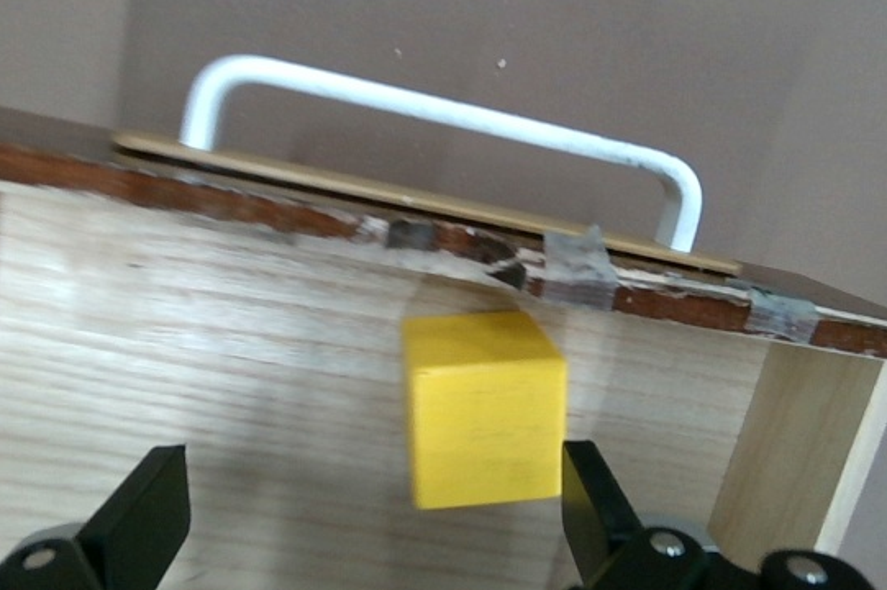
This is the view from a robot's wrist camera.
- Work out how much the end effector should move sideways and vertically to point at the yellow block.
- 3.0 cm to the right and 1.4 cm up should do it.
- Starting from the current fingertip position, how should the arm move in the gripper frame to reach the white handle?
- You'd move 4.6 cm to the left, 10.0 cm up and 3.3 cm forward.
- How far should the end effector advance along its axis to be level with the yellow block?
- 2.1 cm.
